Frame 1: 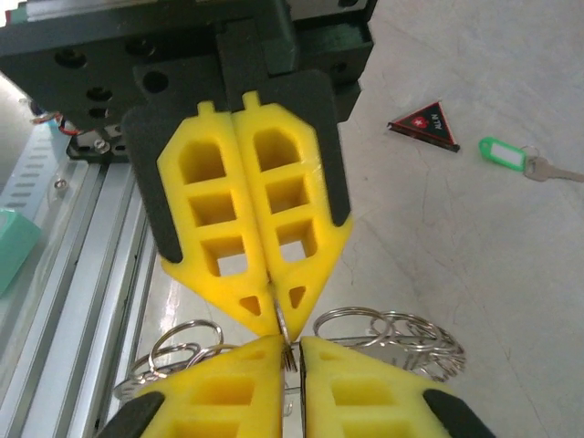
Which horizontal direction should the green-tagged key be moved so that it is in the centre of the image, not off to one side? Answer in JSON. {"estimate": "left"}
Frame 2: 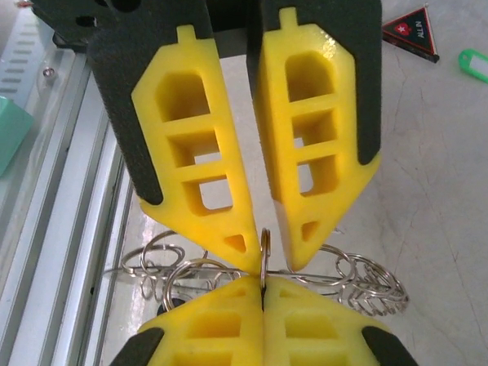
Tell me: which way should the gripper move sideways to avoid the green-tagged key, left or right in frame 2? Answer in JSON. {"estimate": "left"}
